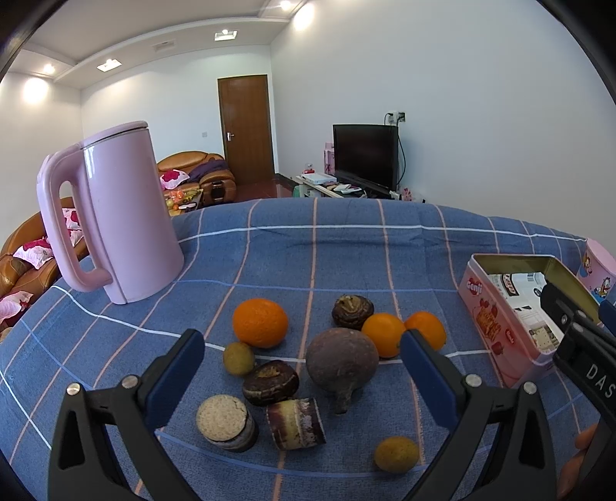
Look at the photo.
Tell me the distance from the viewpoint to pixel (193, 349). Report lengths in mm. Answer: Around 92 mm.
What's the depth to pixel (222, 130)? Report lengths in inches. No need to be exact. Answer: 135 in, roughly.
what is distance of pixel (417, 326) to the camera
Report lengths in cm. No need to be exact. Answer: Pixel (417, 326) sits about 17 cm away.
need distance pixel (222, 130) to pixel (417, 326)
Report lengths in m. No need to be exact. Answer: The distance is about 4.28 m.
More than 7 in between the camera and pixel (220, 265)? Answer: yes
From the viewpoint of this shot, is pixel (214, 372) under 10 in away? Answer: yes
